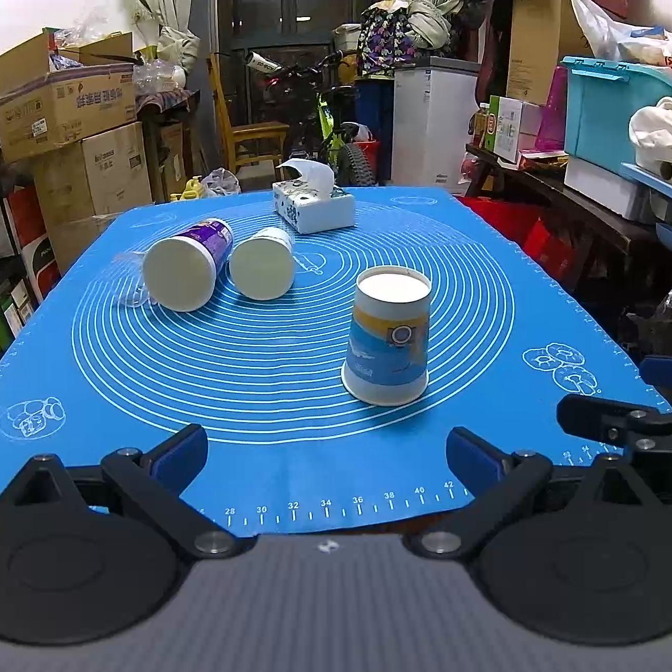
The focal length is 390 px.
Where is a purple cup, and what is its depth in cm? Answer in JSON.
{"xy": [189, 269], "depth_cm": 35.7}
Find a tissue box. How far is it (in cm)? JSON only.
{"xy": [316, 210], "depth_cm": 52.1}
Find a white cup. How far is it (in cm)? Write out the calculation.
Pixel: (263, 264)
Edge pixels: (259, 230), (264, 301)
Apparent span = √((264 - 259)² + (301 - 230)²) = 71 px
Real span ≈ 7.2 cm
Distance = focal length × real span / apparent span = 390 × 7.2 / 71 = 39.5 cm
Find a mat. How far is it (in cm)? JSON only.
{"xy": [277, 362], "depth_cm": 31.7}
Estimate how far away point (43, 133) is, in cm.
72.7
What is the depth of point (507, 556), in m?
0.051
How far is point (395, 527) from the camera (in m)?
0.201
